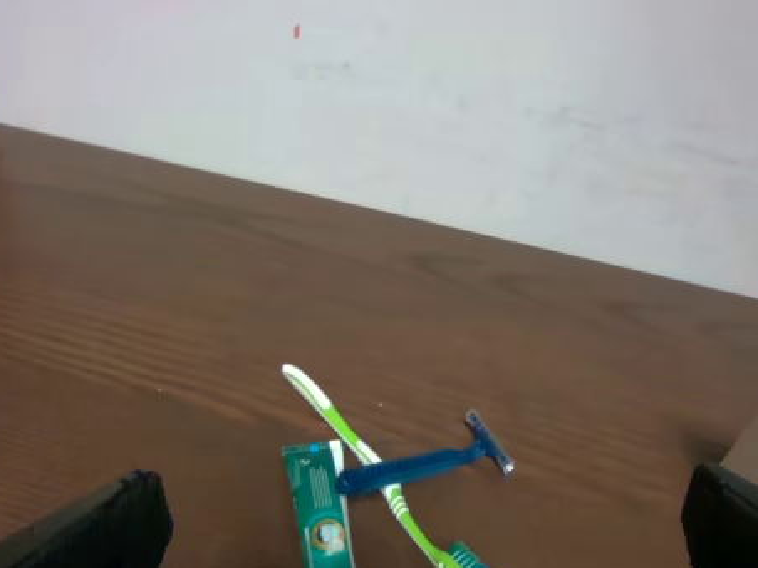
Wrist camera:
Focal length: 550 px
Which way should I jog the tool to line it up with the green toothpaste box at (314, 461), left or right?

left

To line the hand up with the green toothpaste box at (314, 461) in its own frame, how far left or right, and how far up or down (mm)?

left by 53 mm, down by 133 mm

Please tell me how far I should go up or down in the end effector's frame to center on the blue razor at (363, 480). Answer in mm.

down by 135 mm

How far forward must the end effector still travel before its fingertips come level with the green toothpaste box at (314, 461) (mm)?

154 mm

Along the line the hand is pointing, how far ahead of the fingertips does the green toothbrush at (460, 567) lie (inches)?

4.2 in

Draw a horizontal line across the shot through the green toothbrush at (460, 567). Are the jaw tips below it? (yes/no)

no

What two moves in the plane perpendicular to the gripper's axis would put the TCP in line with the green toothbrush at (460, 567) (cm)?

right by 2.3 cm, down by 15.4 cm

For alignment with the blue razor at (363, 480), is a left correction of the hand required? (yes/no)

yes

